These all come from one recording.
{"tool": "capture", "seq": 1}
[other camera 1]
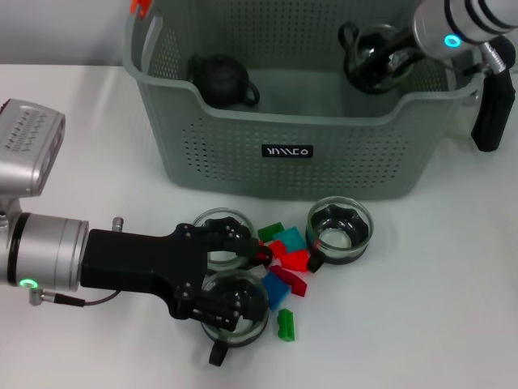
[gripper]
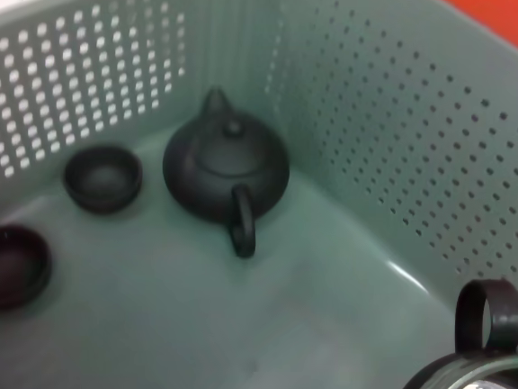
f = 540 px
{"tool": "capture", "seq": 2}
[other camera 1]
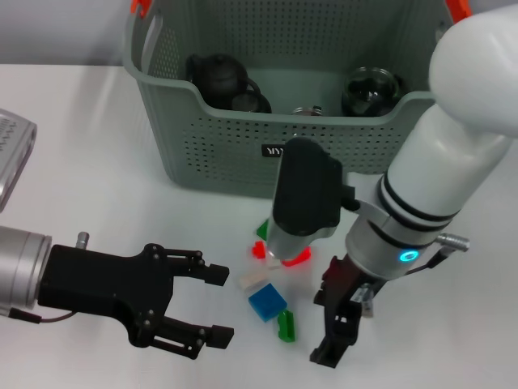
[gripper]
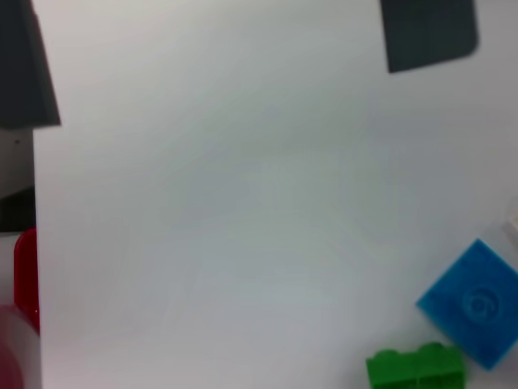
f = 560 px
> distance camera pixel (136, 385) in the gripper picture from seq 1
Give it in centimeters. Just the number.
29.5
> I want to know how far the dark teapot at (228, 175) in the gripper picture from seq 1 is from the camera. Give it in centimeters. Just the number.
33.6
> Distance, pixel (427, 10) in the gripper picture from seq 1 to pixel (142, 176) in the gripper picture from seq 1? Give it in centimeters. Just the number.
19.9
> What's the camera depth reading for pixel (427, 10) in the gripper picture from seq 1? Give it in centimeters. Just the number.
25.2
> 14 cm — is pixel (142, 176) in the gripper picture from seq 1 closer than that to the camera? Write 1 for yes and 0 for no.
0
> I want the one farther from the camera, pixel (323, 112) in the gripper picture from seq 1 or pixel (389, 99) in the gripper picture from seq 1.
pixel (323, 112) in the gripper picture from seq 1
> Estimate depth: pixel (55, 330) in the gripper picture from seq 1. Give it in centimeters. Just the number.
30.7
